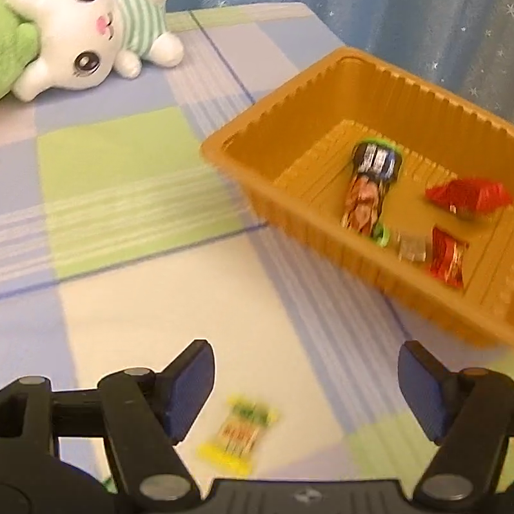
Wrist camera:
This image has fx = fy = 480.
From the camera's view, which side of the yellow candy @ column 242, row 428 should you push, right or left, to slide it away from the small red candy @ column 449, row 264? Right
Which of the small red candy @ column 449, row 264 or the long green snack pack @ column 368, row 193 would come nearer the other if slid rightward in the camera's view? The long green snack pack
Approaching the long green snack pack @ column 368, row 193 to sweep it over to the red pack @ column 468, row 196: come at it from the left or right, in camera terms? Left
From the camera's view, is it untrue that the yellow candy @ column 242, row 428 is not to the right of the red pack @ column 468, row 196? No
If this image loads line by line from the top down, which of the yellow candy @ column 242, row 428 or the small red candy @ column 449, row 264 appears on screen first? The small red candy
